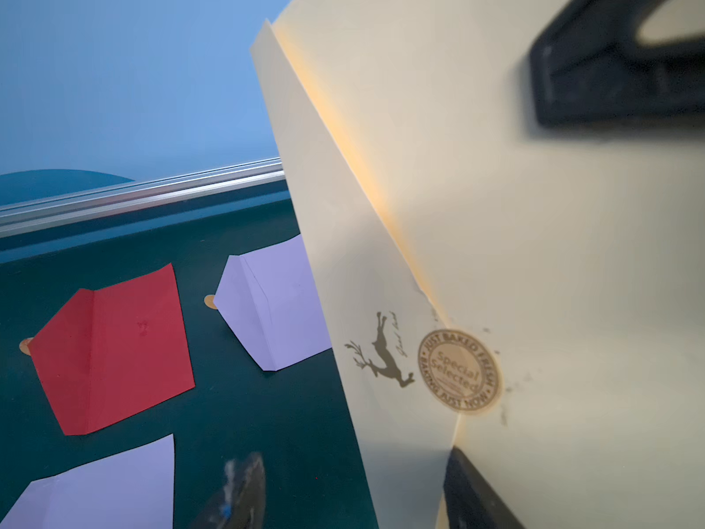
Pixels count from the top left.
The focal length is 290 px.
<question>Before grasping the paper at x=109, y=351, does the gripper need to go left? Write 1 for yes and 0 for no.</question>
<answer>1</answer>
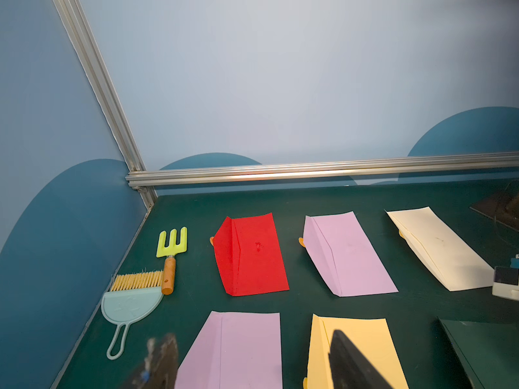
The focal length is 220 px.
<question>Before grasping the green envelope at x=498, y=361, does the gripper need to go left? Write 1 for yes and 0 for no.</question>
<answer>0</answer>
